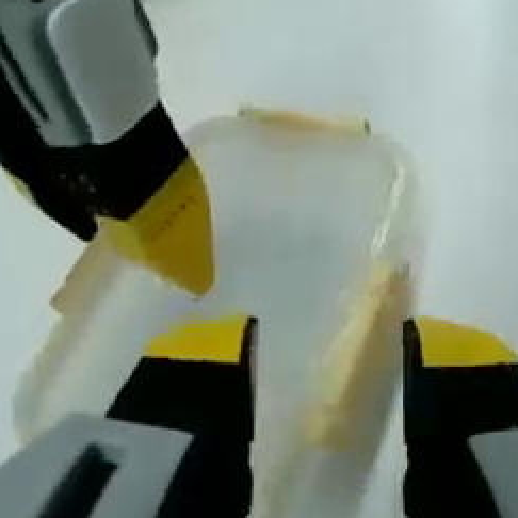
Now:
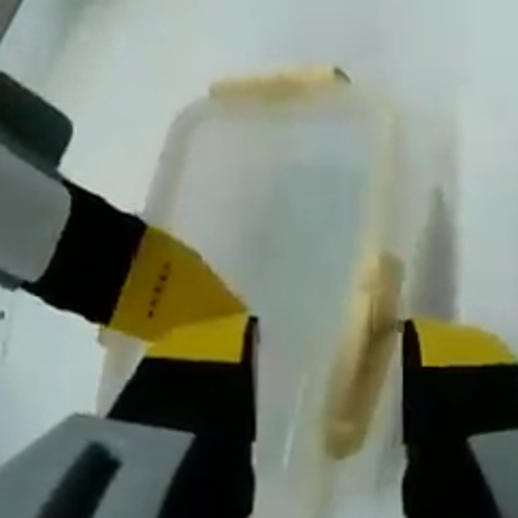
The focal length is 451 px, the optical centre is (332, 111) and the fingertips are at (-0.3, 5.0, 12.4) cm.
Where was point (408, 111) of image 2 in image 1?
[419, 169]
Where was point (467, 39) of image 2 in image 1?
[457, 139]
